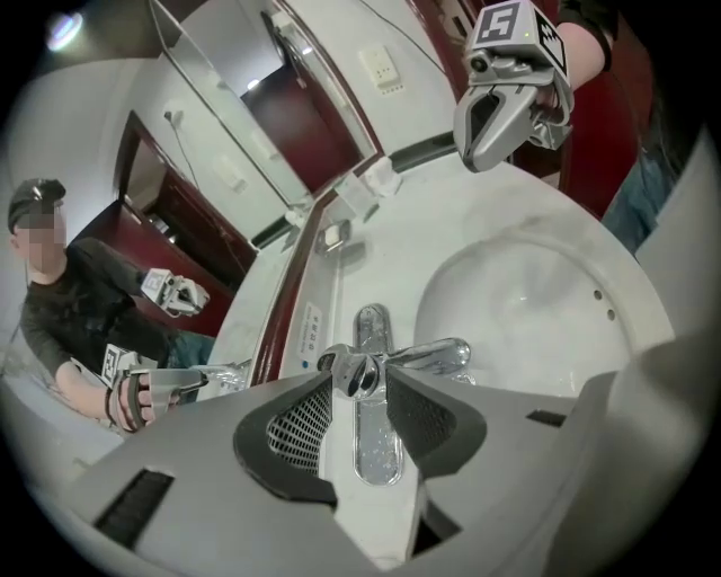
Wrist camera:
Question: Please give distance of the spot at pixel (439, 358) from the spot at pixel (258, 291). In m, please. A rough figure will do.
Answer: Around 0.66 m.

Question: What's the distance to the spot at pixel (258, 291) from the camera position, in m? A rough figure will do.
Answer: Around 0.60 m.

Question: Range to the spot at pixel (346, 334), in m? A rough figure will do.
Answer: Around 0.30 m.

